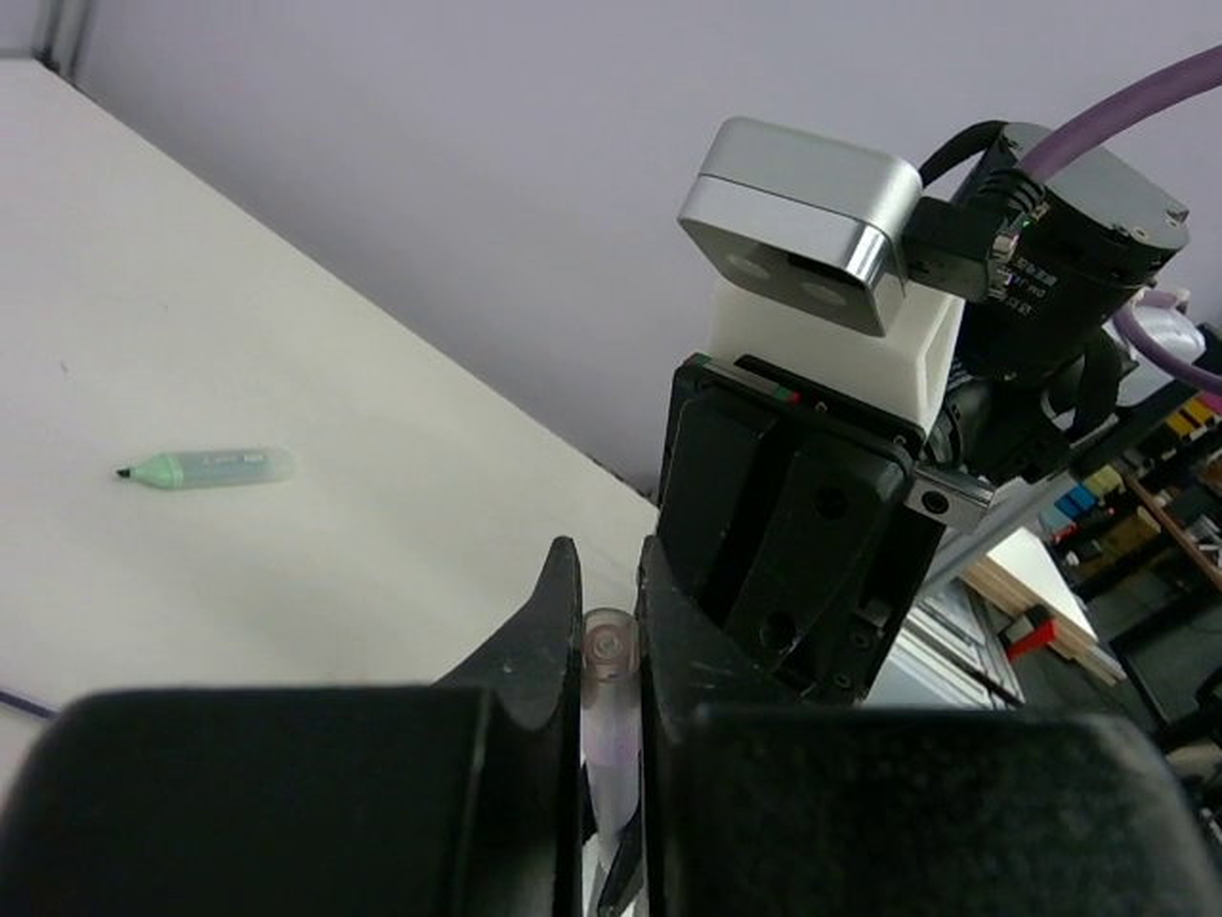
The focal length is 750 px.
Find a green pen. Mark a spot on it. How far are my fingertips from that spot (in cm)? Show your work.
Where the fingertips would meet: at (613, 555), depth ≈ 14.9 cm
Green pen: at (231, 467), depth ≈ 47.4 cm
Forward = object depth - fingertip depth = 47.4 - 14.9 = 32.5 cm
Right of the fingertips ≈ -24.6 cm
Down from the fingertips ≈ -1.5 cm
Straight-line distance = √(forward² + right² + down²) = √(32.5² + (-24.6)² + (-1.5)²) = 40.8 cm
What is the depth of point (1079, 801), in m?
0.031
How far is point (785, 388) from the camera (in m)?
0.182
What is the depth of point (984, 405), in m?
0.238
